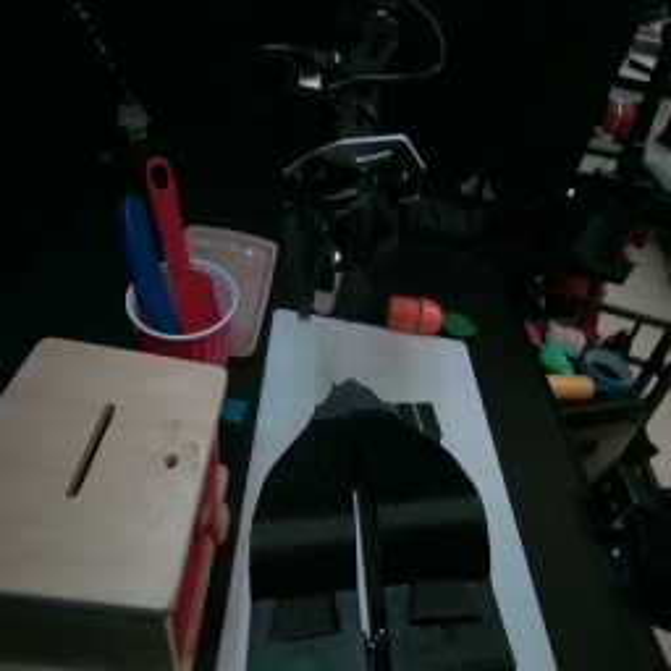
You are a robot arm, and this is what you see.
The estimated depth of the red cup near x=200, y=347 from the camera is 0.42 metres.
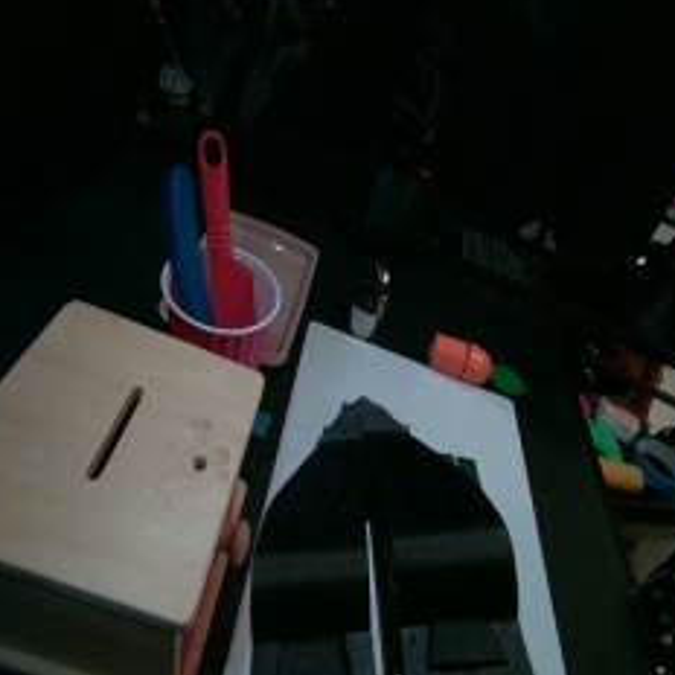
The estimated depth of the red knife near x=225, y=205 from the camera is 0.48 metres.
